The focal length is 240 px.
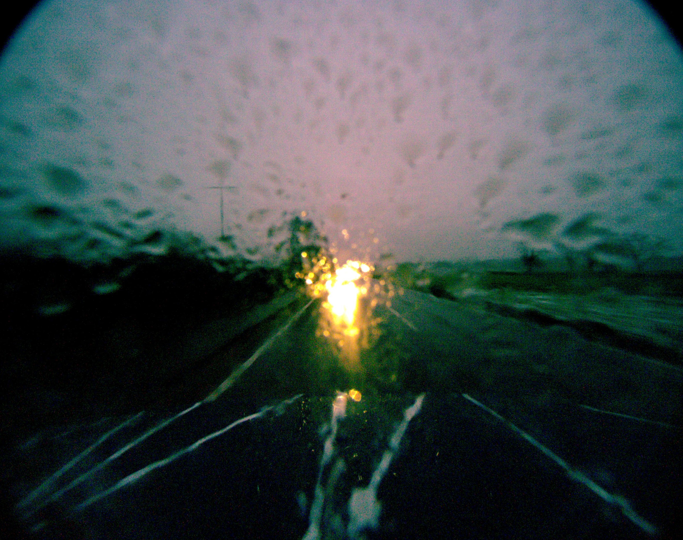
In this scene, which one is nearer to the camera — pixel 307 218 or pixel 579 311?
pixel 579 311

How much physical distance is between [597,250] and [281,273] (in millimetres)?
91677

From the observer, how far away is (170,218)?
3814cm

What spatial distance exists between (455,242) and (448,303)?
35.7 feet

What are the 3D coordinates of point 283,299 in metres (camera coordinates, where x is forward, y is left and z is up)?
(16.24, 4.02, -1.80)

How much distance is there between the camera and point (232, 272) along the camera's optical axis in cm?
1440

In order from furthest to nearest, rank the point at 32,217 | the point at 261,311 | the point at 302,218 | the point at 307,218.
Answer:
the point at 302,218, the point at 307,218, the point at 32,217, the point at 261,311

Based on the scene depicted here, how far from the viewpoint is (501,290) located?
2546cm

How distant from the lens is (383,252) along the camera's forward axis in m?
2.37

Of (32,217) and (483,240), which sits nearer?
(483,240)

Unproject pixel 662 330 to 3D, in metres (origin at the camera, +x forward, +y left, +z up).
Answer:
(9.93, -13.22, -2.38)

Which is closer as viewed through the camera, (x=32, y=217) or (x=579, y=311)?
(x=579, y=311)

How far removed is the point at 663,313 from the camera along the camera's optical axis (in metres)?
13.8

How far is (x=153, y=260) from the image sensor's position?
28.0 ft

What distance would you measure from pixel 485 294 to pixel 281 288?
20012mm

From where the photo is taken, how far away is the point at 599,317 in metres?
12.6

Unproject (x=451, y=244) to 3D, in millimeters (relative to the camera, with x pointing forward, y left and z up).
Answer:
(2426, -1100, 289)

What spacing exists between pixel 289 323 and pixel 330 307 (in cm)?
324

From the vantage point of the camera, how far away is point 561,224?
1.80 m

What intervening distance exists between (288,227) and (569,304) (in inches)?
2045

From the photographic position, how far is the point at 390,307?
1049 cm

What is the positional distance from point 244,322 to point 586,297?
2695 centimetres

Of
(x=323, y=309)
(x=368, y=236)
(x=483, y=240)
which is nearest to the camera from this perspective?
(x=483, y=240)
